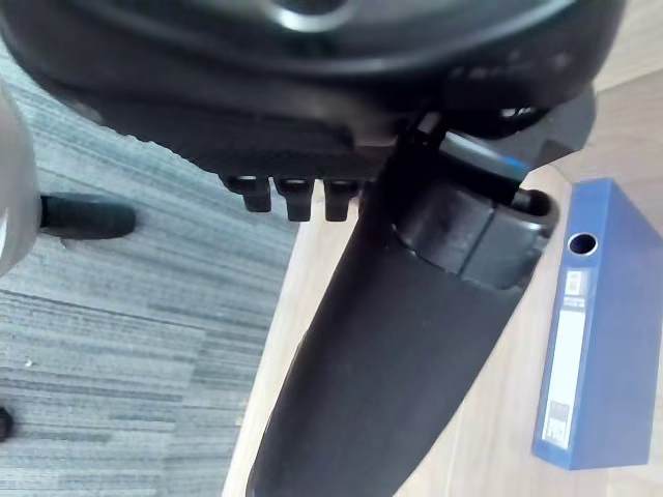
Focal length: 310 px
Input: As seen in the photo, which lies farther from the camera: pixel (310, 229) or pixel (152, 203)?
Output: pixel (310, 229)
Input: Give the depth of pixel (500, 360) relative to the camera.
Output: 294mm
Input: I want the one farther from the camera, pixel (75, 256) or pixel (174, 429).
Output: pixel (174, 429)
